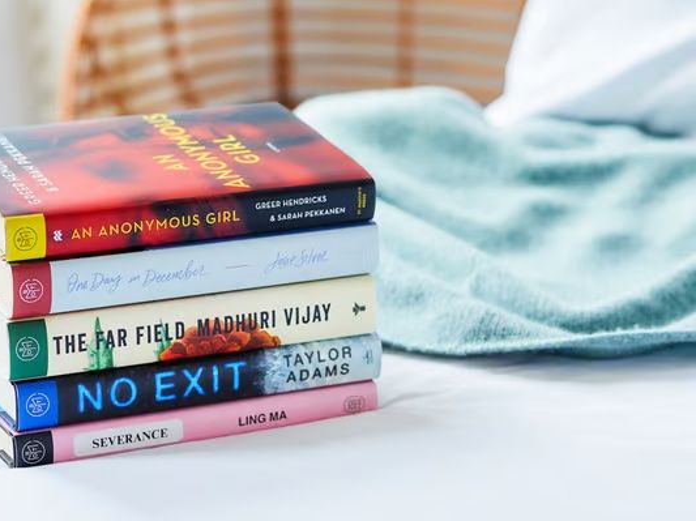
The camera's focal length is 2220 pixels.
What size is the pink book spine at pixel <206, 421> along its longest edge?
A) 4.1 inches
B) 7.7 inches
B
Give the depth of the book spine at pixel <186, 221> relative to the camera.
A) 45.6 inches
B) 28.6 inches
A
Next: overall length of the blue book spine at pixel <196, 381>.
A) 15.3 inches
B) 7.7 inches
B
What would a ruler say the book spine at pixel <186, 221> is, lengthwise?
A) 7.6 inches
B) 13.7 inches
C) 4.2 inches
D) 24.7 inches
A
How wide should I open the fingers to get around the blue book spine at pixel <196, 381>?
0.9 inches.
